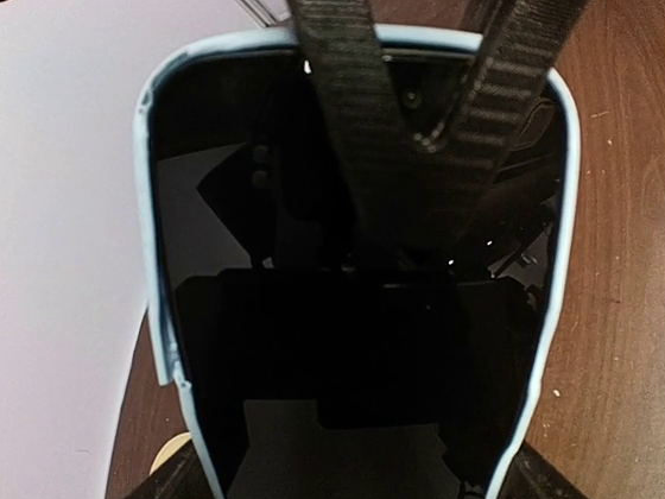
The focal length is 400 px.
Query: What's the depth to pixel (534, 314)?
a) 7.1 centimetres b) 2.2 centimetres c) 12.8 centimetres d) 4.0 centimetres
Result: a
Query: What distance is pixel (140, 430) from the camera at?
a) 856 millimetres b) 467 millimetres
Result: b
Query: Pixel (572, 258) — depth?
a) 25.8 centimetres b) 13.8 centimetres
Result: a
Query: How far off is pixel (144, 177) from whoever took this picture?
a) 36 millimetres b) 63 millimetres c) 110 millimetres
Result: b
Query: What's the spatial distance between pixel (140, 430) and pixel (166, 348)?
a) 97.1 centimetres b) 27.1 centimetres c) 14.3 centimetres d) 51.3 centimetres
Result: d
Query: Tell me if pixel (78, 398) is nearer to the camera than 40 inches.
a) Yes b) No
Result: a
